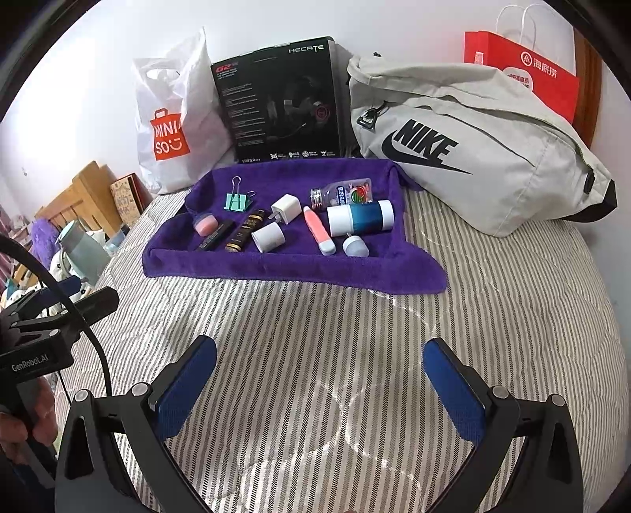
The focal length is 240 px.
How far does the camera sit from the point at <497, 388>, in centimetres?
Around 6.3 cm
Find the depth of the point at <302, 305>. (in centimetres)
Around 24.5 cm
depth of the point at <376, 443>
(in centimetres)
Around 15.4 cm
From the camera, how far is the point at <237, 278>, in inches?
Around 10.7 in
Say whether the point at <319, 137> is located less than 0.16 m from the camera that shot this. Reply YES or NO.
NO
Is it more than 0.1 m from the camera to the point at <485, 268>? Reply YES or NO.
YES
